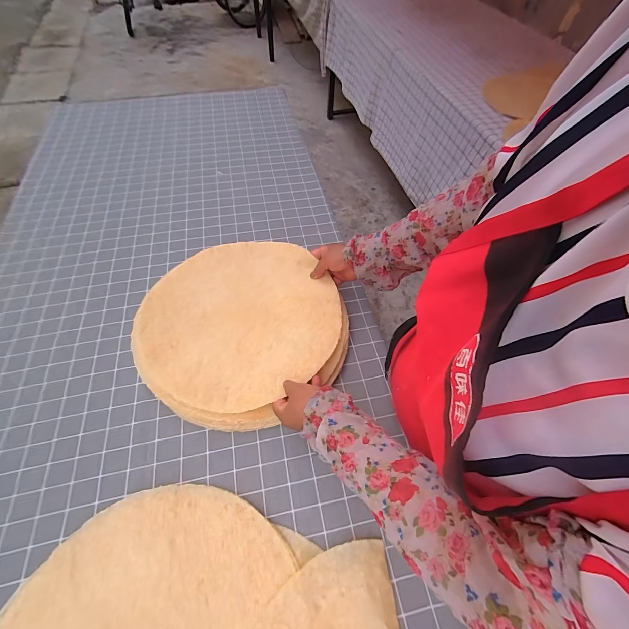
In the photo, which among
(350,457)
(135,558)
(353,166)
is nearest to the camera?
(350,457)

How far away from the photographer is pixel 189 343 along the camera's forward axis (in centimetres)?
54.6

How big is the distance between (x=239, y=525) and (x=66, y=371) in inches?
16.23

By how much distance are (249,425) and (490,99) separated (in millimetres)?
1466

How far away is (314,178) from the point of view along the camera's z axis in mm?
869

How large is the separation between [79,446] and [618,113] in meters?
0.712

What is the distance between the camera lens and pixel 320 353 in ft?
1.728

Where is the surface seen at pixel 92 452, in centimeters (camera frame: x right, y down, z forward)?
(-35.1, 21.8, 48.4)

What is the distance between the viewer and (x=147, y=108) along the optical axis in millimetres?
1038

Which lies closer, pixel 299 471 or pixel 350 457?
pixel 350 457

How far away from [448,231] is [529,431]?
1.058 feet

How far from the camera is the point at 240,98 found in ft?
3.469

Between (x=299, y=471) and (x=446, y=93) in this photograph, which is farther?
(x=446, y=93)

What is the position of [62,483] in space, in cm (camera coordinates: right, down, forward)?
(-37.9, 25.5, 46.2)

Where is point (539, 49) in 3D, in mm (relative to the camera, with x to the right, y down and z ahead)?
(1141, -1342, 1555)

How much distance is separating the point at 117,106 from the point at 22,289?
77.0 cm

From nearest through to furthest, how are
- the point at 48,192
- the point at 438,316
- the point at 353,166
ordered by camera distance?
the point at 438,316
the point at 48,192
the point at 353,166

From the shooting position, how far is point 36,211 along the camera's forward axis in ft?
2.525

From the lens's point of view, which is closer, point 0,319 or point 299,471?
point 299,471

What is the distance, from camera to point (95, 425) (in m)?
0.506

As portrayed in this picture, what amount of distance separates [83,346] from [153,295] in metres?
0.160

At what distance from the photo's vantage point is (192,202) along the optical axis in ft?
2.622

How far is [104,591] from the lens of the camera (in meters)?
0.384
